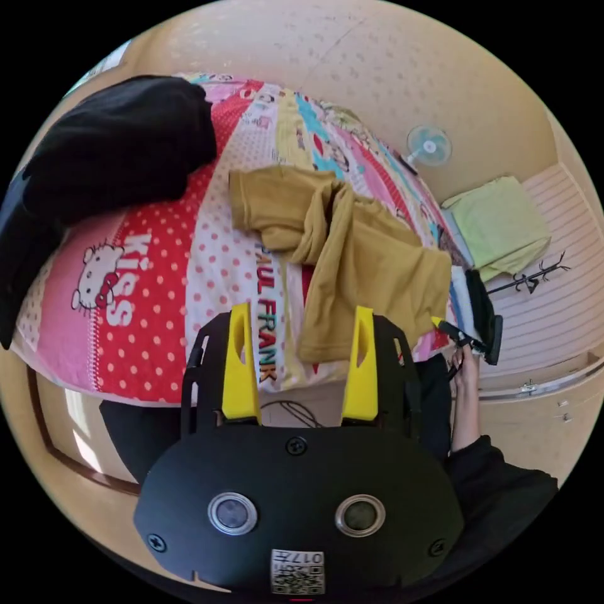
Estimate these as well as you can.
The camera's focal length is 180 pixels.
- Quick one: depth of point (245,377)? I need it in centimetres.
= 7.3
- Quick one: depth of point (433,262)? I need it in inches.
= 15.4
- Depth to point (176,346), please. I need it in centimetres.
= 16.8
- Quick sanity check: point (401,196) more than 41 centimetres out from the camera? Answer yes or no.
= Yes.
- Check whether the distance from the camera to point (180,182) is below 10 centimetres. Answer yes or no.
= No.
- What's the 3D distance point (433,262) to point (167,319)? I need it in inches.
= 22.2
